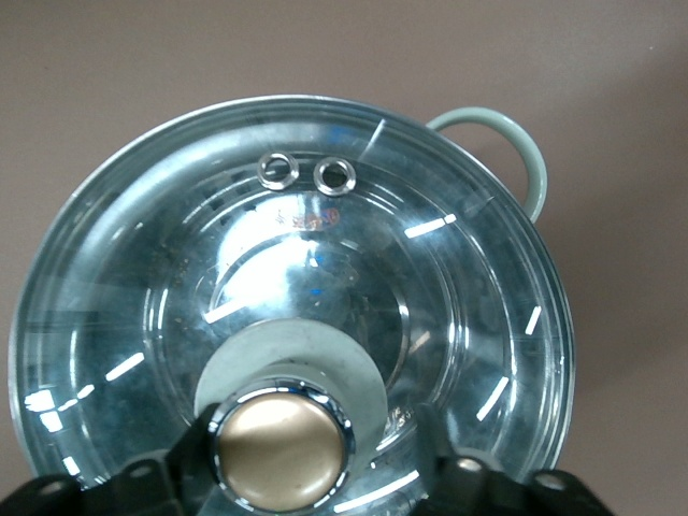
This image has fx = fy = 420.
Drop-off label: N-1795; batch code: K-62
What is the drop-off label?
The drop-off label is N-1795.
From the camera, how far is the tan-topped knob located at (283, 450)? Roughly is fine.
12 cm or so.
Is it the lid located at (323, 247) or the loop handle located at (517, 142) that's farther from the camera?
The loop handle is the farther one.
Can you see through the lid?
Yes, the lid is see-through.
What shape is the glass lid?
Round
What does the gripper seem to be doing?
It seems to be reaching for the knob to lift or place the pot's lid.
